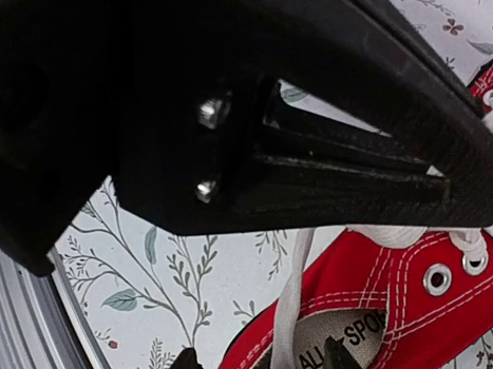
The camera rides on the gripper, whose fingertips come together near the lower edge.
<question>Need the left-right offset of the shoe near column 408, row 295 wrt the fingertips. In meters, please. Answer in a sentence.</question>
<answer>The lateral offset of the shoe near column 408, row 295 from the gripper fingertips is 0.04 meters to the right.</answer>
